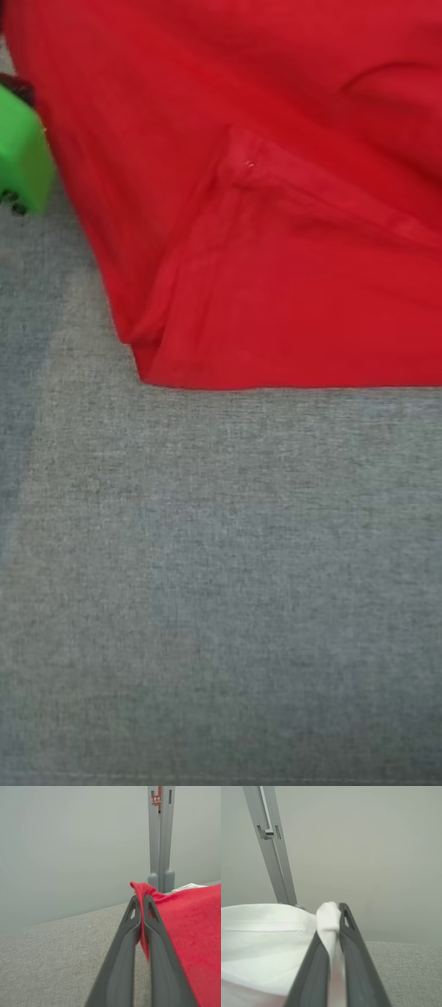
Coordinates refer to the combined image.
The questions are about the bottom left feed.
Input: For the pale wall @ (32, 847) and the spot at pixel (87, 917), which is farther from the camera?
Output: The pale wall @ (32, 847)
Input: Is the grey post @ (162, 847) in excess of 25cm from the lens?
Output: Yes
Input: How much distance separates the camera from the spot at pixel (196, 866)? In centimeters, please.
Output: About 54.0cm
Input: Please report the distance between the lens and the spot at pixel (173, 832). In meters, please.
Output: About 0.454m
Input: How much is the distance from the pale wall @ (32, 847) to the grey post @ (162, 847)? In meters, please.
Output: About 0.393m
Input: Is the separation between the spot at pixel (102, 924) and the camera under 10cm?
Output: No
